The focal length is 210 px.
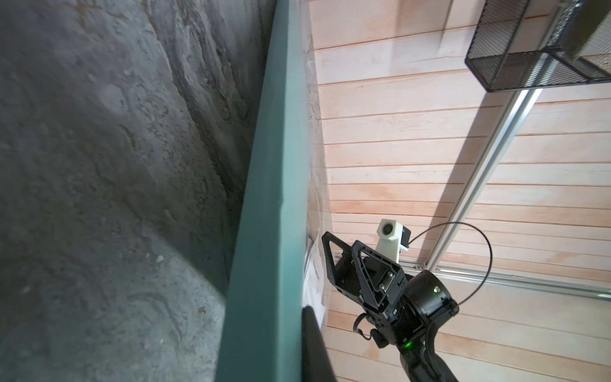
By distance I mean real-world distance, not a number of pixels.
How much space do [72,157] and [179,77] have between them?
2.53 inches

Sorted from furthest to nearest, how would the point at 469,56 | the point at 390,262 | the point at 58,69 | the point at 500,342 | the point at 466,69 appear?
the point at 500,342, the point at 466,69, the point at 469,56, the point at 390,262, the point at 58,69

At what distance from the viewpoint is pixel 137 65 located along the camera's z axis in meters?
0.09

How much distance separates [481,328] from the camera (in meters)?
0.75

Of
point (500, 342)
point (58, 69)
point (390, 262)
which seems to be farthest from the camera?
point (500, 342)

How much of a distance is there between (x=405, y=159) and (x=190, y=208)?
57.2 centimetres

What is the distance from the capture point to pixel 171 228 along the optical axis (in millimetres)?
115

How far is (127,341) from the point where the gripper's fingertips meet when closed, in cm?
7.6

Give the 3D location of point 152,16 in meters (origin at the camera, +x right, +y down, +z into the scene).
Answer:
(-0.068, -0.079, 0.099)

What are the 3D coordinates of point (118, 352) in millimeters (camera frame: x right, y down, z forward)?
(-77, 62, 91)

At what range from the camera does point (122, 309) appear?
0.09 meters

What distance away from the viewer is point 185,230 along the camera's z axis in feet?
0.41

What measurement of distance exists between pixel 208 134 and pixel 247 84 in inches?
2.71

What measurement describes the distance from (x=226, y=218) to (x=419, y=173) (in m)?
0.58

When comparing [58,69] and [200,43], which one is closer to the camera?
[58,69]

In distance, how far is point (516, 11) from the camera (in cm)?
24.3

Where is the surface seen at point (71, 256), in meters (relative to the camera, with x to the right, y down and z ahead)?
(-0.080, 0.019, 0.075)

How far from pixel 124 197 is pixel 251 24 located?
0.553 feet

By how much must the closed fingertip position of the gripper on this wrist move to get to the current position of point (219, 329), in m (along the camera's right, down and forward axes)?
(-0.058, 0.041, 0.065)

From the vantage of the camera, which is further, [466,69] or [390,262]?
[466,69]

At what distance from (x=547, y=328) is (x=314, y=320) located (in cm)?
111.6

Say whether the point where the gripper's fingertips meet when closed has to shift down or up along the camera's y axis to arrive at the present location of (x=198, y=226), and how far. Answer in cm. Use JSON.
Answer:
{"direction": "up", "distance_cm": 3.3}

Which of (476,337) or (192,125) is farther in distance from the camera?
(476,337)

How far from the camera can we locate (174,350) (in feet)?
0.39

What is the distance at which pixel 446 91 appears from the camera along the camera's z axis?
440mm

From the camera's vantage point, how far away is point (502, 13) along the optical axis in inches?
10.54

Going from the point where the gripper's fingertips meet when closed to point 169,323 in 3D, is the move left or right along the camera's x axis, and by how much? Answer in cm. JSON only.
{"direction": "left", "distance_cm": 7.0}
